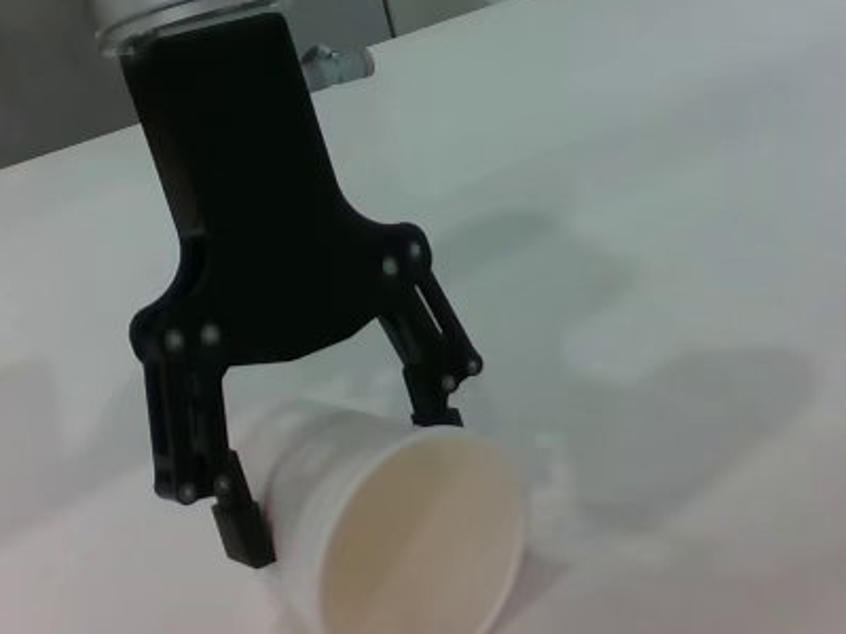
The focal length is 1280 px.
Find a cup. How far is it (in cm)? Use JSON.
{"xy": [398, 523], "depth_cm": 34.0}
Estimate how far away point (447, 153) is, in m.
0.650
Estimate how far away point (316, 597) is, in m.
0.326
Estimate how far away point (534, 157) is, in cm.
62.8
